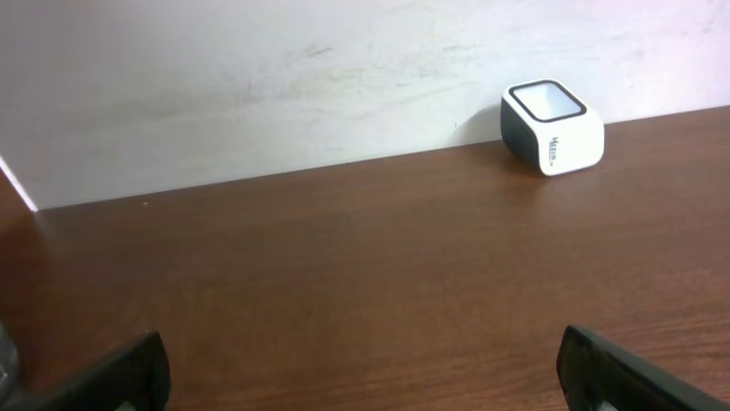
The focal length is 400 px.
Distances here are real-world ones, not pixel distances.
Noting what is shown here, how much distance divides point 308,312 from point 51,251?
1.337 ft

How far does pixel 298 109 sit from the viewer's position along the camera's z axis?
591 millimetres

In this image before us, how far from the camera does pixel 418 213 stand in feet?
1.542

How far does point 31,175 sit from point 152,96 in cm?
25.4

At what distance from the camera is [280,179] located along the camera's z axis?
617 mm

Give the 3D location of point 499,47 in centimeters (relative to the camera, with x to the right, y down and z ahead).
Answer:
(19.0, -22.3, 55.8)

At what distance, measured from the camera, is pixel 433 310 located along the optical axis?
0.332 metres

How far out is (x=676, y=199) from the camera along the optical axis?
16.43 inches

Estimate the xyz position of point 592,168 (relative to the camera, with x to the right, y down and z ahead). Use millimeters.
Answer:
(290, -47, 502)

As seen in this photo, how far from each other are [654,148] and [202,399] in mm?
598

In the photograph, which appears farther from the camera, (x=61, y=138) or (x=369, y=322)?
(x=61, y=138)

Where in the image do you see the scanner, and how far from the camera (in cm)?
(554, 126), 47.8 cm

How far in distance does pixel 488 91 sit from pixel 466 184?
0.543 ft

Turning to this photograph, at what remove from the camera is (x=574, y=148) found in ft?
1.592

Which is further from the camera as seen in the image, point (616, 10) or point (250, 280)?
point (616, 10)

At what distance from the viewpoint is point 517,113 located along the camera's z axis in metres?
0.507

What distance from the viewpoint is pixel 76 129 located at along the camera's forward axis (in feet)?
1.947
